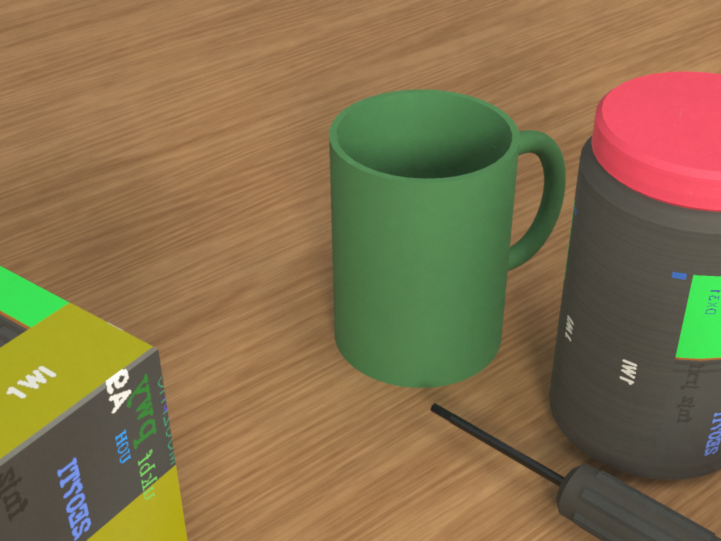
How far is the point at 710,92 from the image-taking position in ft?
1.269

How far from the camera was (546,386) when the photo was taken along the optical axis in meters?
0.470

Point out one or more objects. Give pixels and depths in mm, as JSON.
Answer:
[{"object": "mug", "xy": [429, 232], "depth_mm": 422}]

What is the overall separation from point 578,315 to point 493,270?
0.055 m

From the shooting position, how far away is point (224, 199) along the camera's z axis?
0.594 metres

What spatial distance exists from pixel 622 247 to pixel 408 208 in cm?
8.6

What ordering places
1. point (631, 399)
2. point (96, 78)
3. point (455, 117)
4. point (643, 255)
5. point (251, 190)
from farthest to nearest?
point (96, 78)
point (251, 190)
point (455, 117)
point (631, 399)
point (643, 255)

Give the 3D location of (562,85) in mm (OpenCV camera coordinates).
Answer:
(130, -119, 701)

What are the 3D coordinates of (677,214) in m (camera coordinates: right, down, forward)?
(0.103, -0.018, 0.354)

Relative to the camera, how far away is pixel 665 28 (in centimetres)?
77.2

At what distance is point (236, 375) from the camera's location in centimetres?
47.8

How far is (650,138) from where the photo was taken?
0.361 meters

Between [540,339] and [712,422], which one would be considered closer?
[712,422]

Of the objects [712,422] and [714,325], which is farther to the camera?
[712,422]

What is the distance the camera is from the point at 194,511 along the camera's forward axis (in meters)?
0.415

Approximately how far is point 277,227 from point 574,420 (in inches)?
8.23

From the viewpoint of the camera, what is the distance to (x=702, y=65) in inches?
28.49

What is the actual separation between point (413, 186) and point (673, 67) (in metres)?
0.377
